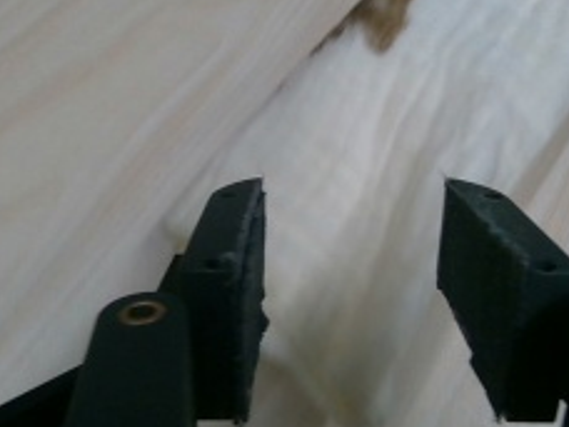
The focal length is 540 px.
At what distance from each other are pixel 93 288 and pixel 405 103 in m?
0.11

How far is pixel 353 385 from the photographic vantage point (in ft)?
0.48

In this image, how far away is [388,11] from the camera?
18.1 centimetres

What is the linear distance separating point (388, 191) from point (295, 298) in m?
0.04

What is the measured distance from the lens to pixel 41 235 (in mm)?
164

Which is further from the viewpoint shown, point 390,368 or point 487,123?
point 487,123

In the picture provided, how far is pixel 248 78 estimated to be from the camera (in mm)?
187

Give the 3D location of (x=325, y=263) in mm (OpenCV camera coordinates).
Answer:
(12, 14, 155)

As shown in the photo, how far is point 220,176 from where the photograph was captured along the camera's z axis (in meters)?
0.17

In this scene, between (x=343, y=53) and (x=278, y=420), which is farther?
(x=343, y=53)

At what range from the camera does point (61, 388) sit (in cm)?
6.8

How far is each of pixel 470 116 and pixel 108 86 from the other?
0.398ft

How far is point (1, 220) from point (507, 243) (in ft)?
0.48

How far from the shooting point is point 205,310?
0.07 meters

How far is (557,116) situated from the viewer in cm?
17.9

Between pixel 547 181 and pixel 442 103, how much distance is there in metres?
0.04

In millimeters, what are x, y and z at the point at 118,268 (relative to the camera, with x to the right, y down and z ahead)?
(-48, 16, 161)

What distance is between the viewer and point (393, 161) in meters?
0.17

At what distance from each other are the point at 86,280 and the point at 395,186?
9.6 cm

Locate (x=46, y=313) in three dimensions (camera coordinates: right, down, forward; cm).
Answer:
(-6.7, 2.8, 15.6)

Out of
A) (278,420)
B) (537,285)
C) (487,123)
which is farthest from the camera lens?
(487,123)

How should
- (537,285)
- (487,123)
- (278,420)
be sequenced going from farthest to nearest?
1. (487,123)
2. (278,420)
3. (537,285)

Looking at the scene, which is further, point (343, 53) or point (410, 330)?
point (343, 53)
